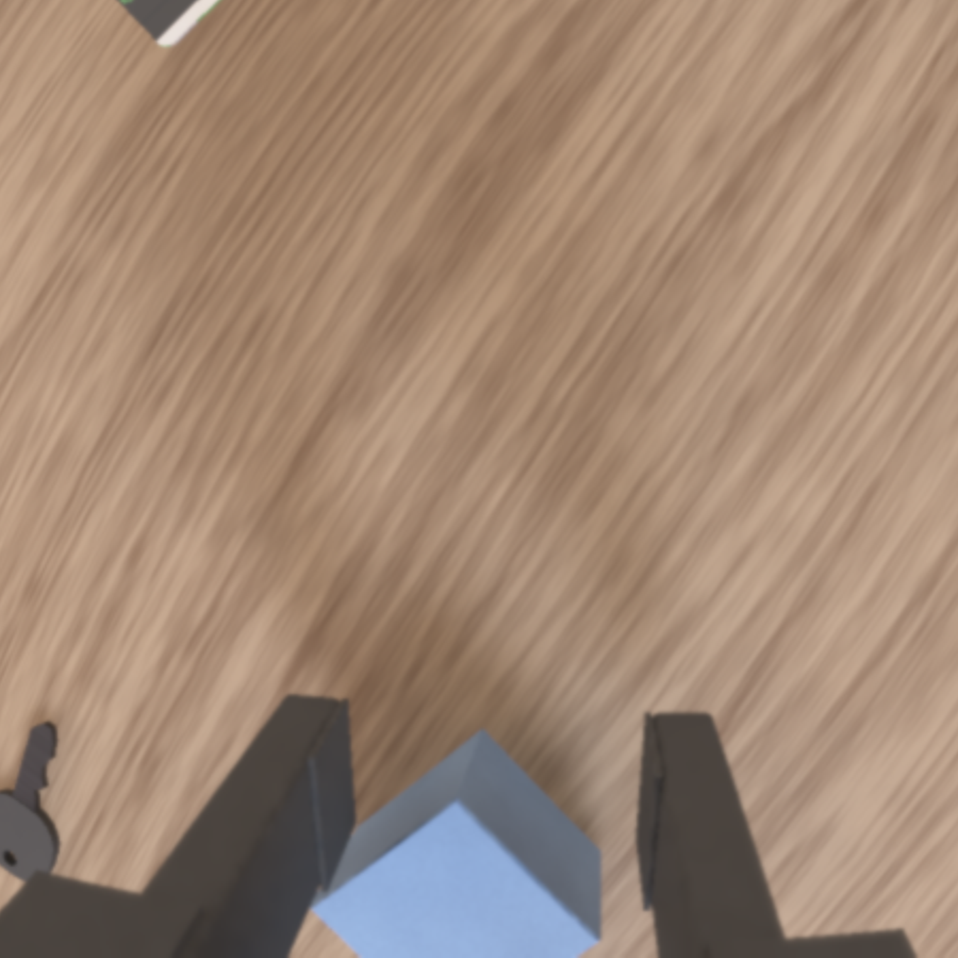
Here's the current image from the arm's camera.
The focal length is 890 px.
Operator: Would moving the gripper 0.8 cm in its pointing direction leave it still before the key at (24, 812)?
(1) No
(2) Yes
Robot: 2
Operator: Quick one: fingertip distance to the cube at (467, 869)?
(1) 1.6 cm
(2) 3.4 cm
Robot: 1
Operator: how far r the fingers from the spot at (13, 471)
(1) 11.5 cm
(2) 19.0 cm
Robot: 1
Operator: So how far away from us is the spot at (196, 331) in this picture?
(1) 29.3 cm
(2) 15.7 cm
(3) 54.3 cm
Robot: 2
Operator: How far sideways must you move the gripper to be aligned with the key at (24, 812)?
(1) 10.6 cm to the left
(2) 10.6 cm to the right
Robot: 1
